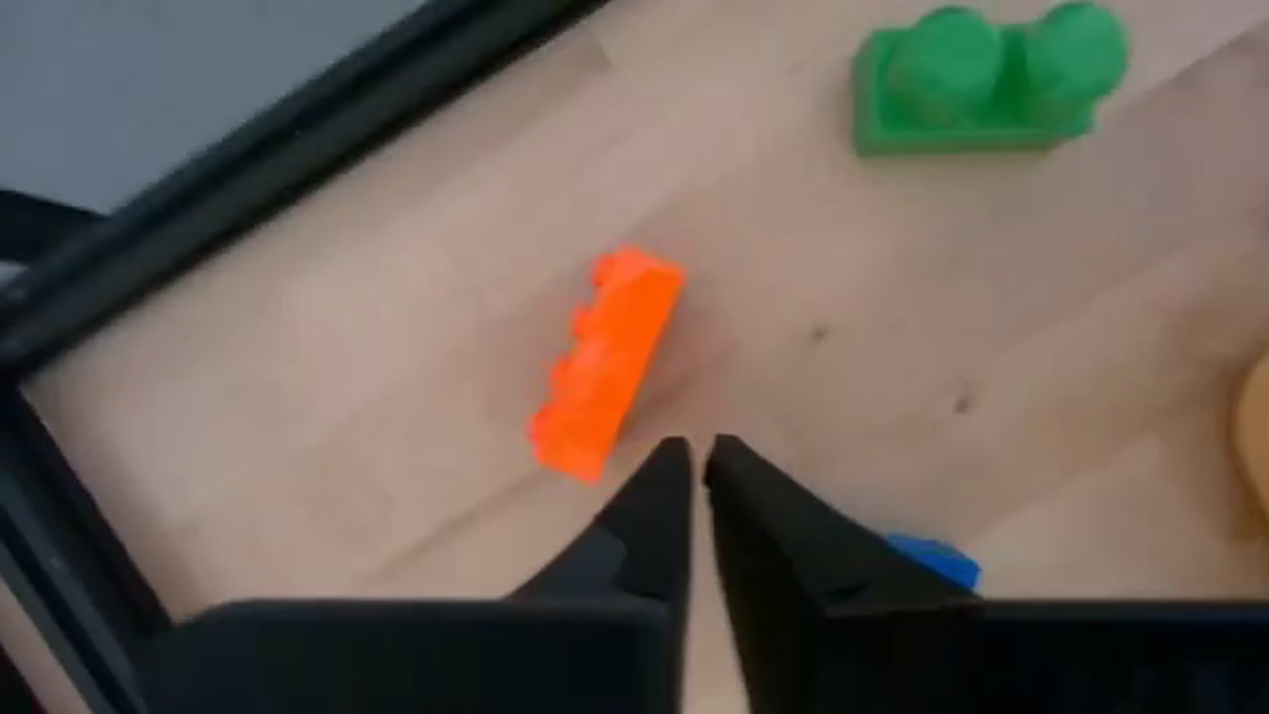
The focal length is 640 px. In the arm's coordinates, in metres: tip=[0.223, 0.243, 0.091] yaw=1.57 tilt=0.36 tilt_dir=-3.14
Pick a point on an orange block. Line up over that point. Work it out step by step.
Orange block: at (609, 361)
Spot straight below the gripper: (672, 424)
Error right in the image ≈ -0.018 m
Error up in the image ≈ 0.020 m
Image right, in the arm's axes = (cos(yaw), sin(yaw)) = (cos(1.57), sin(1.57)) = (0.001, 1.000)
Image up, in the arm's axes = (-sin(yaw), cos(yaw)) = (-1.000, 0.001)
Move = error right × image right + error up × image up = -0.018 × (0.001, 1.000) + 0.020 × (-1.000, 0.001) = (-0.020, -0.018) m
Target = tip + move = (0.223, 0.243) + (-0.020, -0.018) = (0.203, 0.225) m
Length of the move = √((-0.020)² + (-0.018)²) = 0.027 m
Already lined up (within 0.02 m)? 0.027 ≥ 0.02, so no
